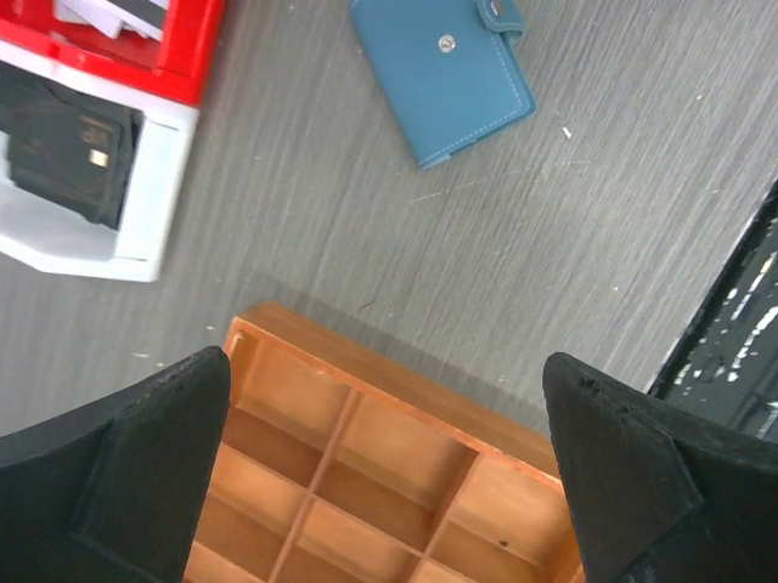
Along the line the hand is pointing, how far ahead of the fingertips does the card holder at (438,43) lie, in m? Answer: Close to 0.204 m.
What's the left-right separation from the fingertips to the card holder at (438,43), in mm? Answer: Approximately 27 mm right.
